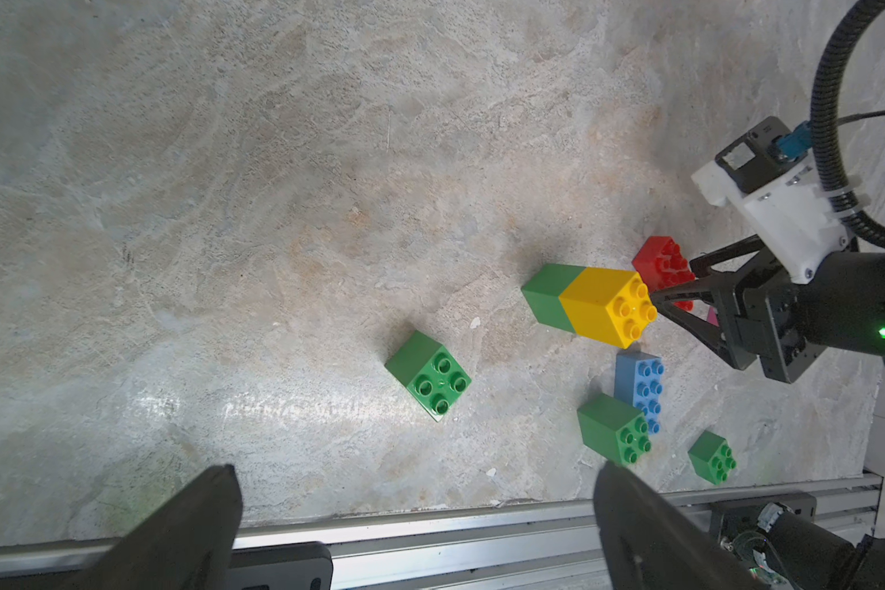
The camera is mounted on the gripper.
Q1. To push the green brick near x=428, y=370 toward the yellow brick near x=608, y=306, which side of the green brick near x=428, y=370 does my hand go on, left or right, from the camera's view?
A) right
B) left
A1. B

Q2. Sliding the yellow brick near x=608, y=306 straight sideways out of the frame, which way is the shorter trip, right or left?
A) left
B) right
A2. B

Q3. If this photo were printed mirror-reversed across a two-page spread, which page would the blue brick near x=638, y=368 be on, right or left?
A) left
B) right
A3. A

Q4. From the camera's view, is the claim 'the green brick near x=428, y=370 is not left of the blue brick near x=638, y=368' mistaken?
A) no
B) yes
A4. B

